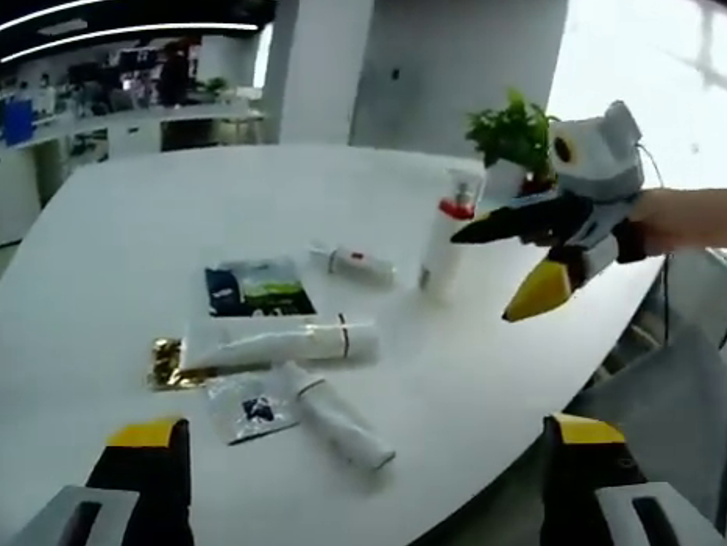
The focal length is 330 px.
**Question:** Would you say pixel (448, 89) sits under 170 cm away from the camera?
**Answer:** nope

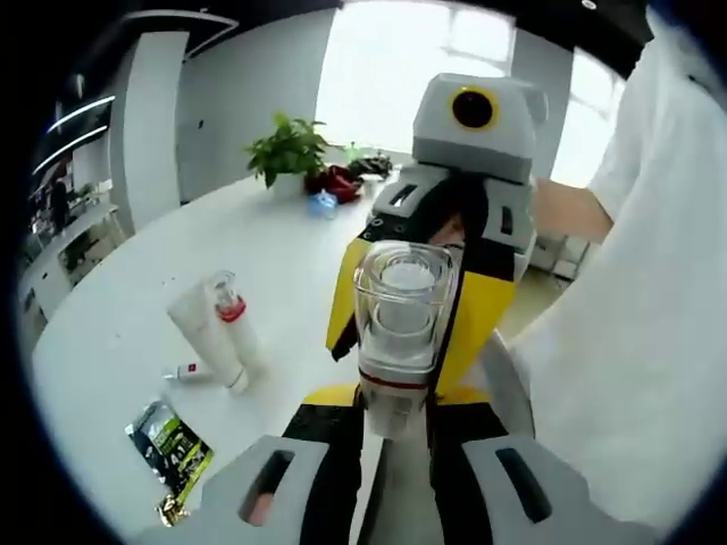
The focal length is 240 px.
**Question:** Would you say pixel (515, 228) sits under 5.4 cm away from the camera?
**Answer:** nope

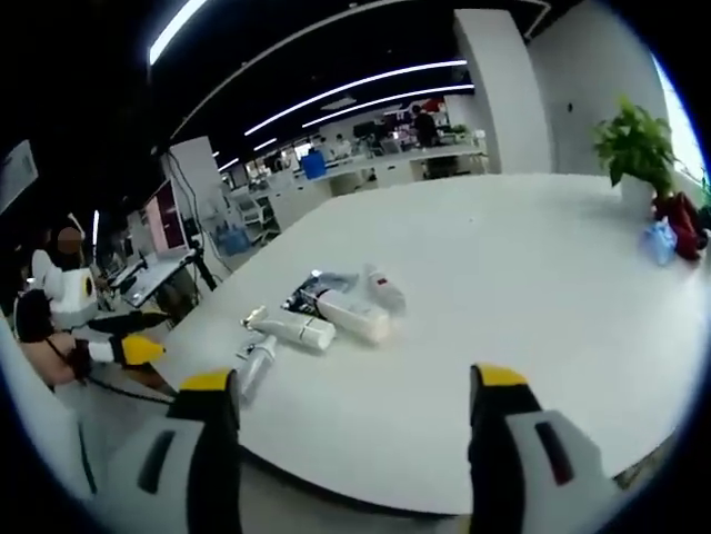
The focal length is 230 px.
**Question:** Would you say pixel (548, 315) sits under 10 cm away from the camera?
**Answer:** nope

